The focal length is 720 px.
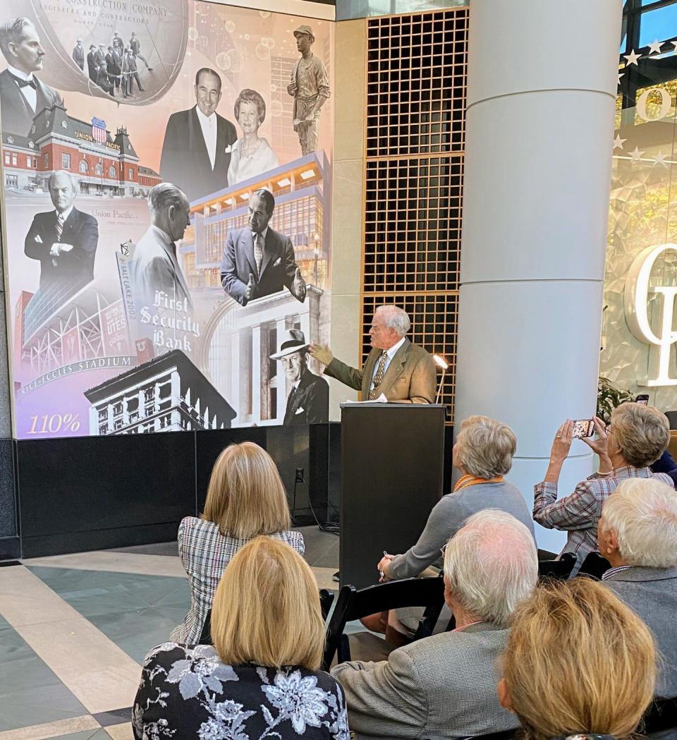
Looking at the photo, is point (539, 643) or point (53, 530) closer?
point (539, 643)

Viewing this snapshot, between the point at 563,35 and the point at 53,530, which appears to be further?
the point at 53,530

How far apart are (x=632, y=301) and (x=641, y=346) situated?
46cm

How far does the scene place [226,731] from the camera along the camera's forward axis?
54.1 inches

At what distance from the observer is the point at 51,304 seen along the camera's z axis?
4727 mm

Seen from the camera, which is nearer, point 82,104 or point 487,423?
point 487,423

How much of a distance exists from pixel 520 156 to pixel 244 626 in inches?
125

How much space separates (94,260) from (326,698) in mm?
4033

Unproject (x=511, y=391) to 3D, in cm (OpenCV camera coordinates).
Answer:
(97, 12, 400)

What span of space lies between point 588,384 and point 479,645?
280 centimetres

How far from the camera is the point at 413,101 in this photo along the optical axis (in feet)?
17.9

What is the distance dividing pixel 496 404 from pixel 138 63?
3319mm

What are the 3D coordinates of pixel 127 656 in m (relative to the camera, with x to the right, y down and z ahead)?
(-0.99, 1.35, 3.37)

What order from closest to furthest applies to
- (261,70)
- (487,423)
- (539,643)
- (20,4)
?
(539,643) < (487,423) < (20,4) < (261,70)

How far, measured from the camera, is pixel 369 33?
5.49 m

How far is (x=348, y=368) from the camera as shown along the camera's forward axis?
4.73 m

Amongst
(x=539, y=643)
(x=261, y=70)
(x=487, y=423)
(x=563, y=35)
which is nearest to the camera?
(x=539, y=643)

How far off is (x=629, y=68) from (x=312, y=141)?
3.24 meters

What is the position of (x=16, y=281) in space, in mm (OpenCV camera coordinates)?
(-2081, -570, 4629)

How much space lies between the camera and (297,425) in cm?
571

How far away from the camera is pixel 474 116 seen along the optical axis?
159 inches

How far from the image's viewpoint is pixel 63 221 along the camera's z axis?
15.5 ft

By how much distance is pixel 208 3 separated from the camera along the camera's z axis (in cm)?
507
